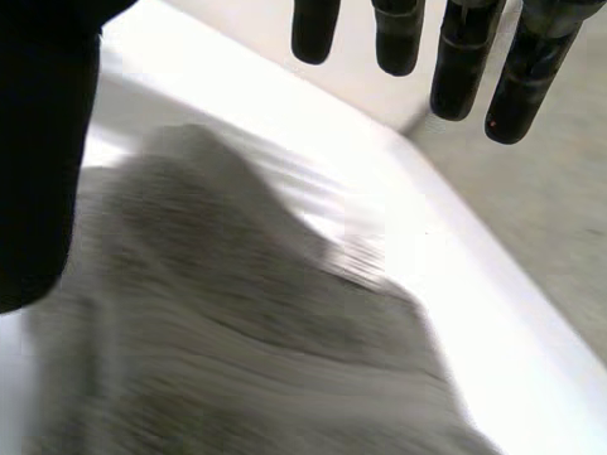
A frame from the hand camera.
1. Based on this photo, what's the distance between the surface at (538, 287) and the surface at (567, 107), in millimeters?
255
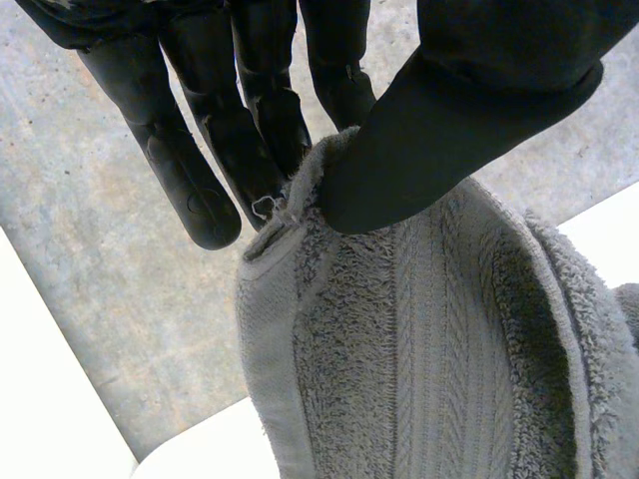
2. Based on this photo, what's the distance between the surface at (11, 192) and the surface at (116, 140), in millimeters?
181
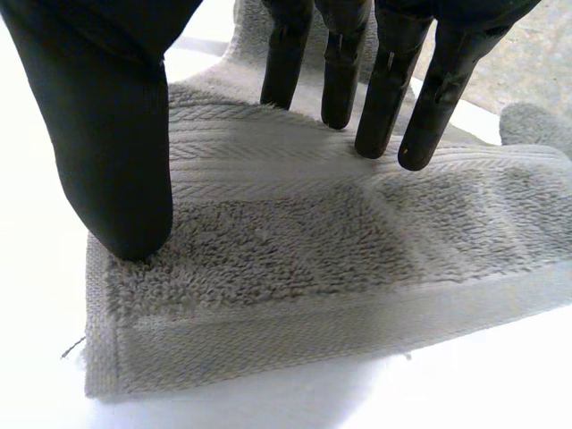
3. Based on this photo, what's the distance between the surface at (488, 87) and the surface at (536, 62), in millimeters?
81
